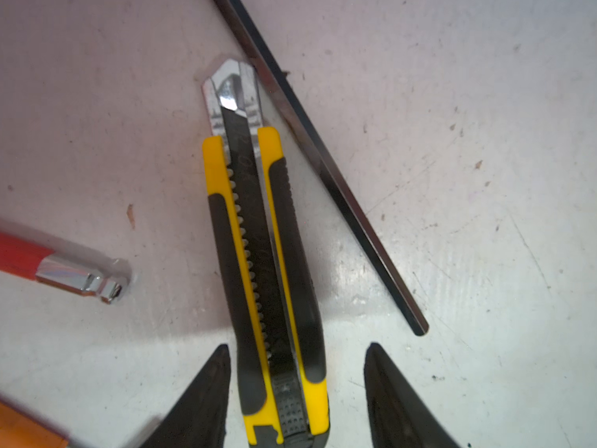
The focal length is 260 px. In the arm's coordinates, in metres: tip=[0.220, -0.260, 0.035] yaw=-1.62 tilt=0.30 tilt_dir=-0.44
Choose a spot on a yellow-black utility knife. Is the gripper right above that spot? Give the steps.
Yellow-black utility knife: pixel (262, 245)
Spot straight below the gripper: (289, 339)
Offset right in the image ≈ -0.010 m
Offset up in the image ≈ 0.037 m
Image right, in the arm's axes = (cos(yaw), sin(yaw)) = (cos(-1.62), sin(-1.62)) = (-0.049, -0.999)
Image up, in the arm's axes = (-sin(yaw), cos(yaw)) = (0.999, -0.049)
Move = offset right × image right + offset up × image up = -0.010 × (-0.049, -0.999) + 0.037 × (0.999, -0.049) = (0.037, 0.008) m
Goal = tip + move = (0.220, -0.260) + (0.037, 0.008) = (0.257, -0.252) m
Length of the move = √(0.037² + 0.008²) = 0.038 m
Lined up (within 0.02 m)? 0.038 ≥ 0.02, so no
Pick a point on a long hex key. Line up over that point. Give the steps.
Long hex key: pixel (323, 163)
Spot straight below the gripper: (289, 339)
Offset right in the image ≈ 0.015 m
Offset up in the image ≈ 0.066 m
Image right, in the arm's axes = (cos(yaw), sin(yaw)) = (cos(-1.62), sin(-1.62)) = (-0.049, -0.999)
Image up, in the arm's axes = (-sin(yaw), cos(yaw)) = (0.999, -0.049)
Move = offset right × image right + offset up × image up = 0.015 × (-0.049, -0.999) + 0.066 × (0.999, -0.049) = (0.065, -0.018) m
Goal = tip + move = (0.220, -0.260) + (0.065, -0.018) = (0.285, -0.278) m
Length of the move = √(0.065² + (-0.018)²) = 0.067 m
Lined up before the move (within 0.02 m)? 0.067 ≥ 0.02, so no
